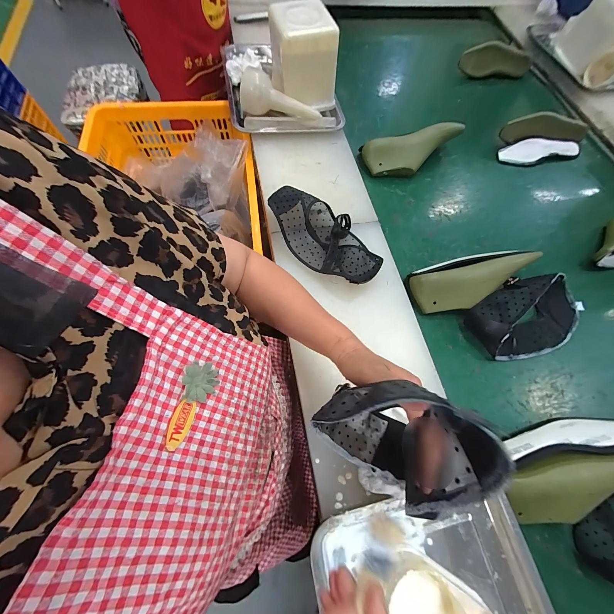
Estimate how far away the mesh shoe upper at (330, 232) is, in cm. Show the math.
Edge pixels: (267, 204), (382, 265)
True size ≈ 25.9 cm
Size in the image = sqrt((382 - 267)^2 + (265 - 204)^2) = 130 px
Focal length ≈ 260 px
Depth = focal length * true size / size in the image = 260 * 25.9 / 130 = 51.8 cm
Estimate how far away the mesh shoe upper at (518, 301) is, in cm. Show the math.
Edge pixels: (473, 335), (575, 302)
True size ≈ 22.0 cm
Size in the image = sqrt((575 - 473)^2 + (335 - 302)^2) = 107 px
Depth = focal length * true size / size in the image = 260 * 22.0 / 107 = 53.5 cm
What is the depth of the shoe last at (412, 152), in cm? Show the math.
Edge pixels: (360, 154), (464, 129)
True size ≈ 28.4 cm
Size in the image = sqrt((464 - 360)^2 + (154 - 129)^2) = 107 px
Depth = focal length * true size / size in the image = 260 * 28.4 / 107 = 69.0 cm
